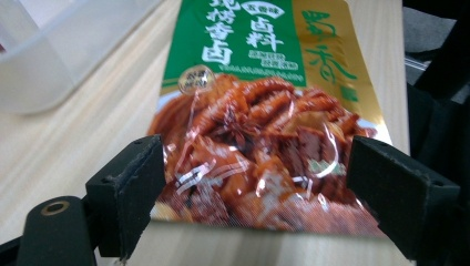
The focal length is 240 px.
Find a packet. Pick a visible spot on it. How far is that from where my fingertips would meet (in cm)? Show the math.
Where the fingertips would meet: at (255, 149), depth: about 11.4 cm
Packet: at (268, 102), depth: about 16.2 cm
Forward = object depth - fingertip depth = 16.2 - 11.4 = 4.8 cm
Right of the fingertips: about 1.3 cm
Down from the fingertips: about -2.8 cm
Total distance = sqrt(forward^2 + right^2 + down^2) = sqrt(4.8^2 + 1.3^2 + (-2.8)^2) = 5.7 cm
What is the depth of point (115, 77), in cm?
17.3
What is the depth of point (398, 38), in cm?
23.7
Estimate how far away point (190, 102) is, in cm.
16.0
